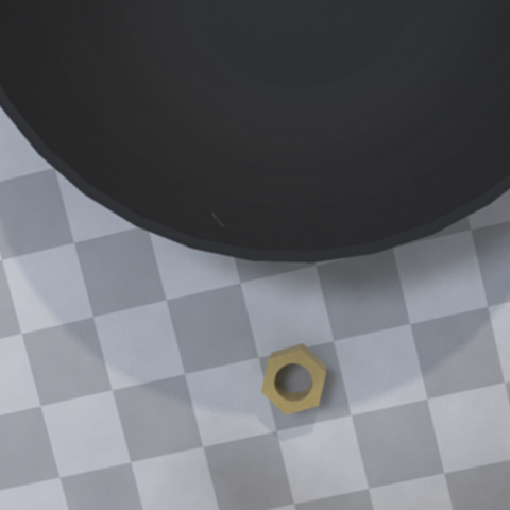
Question: Which ways, and how much each, should the gripper shift so its fingertips land on pixel (429, 268)? I need it in centimetres. Reply in plain English.
Answer: To get to pixel (429, 268): 4.7 cm to the right, 3.2 cm up and 9.5 cm forward.

Question: Under 20 cm from my fingertips to the nut? Return a boolean.
Answer: True

